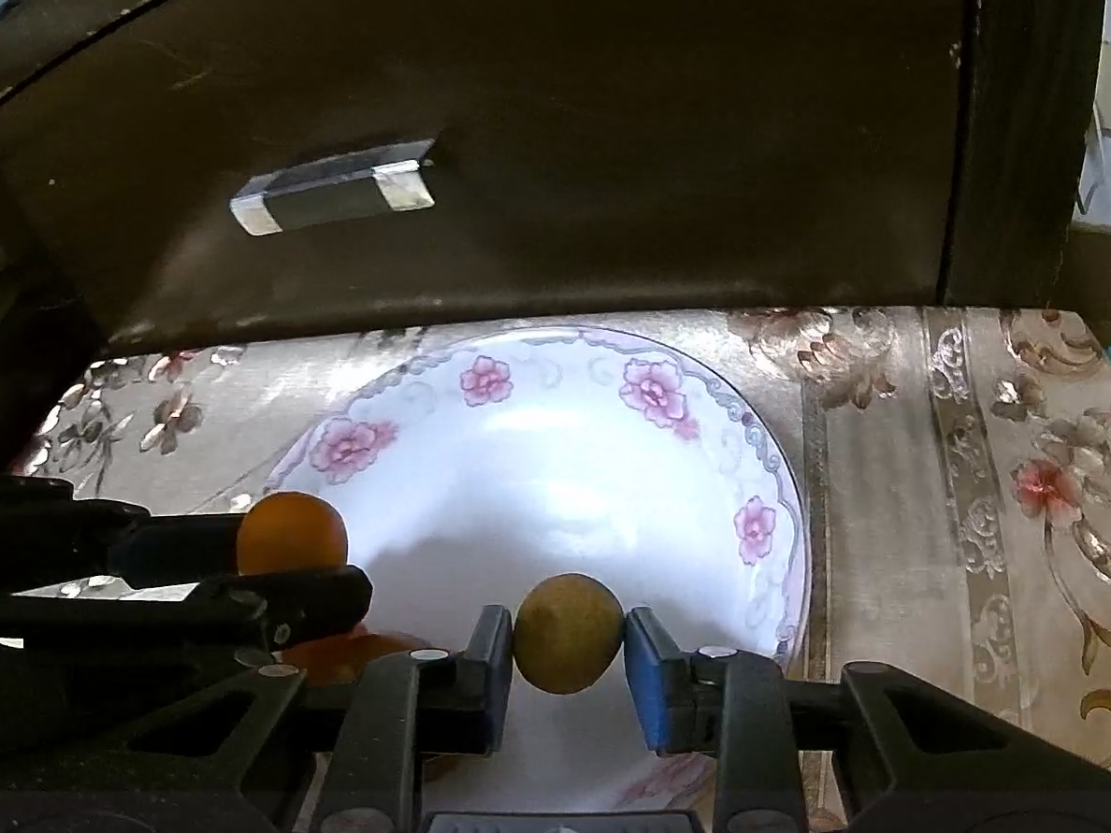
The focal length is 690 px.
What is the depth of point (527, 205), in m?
0.24
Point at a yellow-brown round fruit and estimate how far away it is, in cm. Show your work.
Location: (569, 621)
Endpoints: (539, 688), (593, 579)
Apparent span = √((593 − 539)² + (688 − 579)²) = 122 px
Real span ≈ 2.5 cm
Depth = focal length × real span ÷ apparent span = 690 × 2.5 ÷ 122 = 14.1 cm
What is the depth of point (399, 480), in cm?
24.1
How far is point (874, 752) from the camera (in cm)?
6.7
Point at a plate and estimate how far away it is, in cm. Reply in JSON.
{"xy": [507, 460], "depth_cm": 23.6}
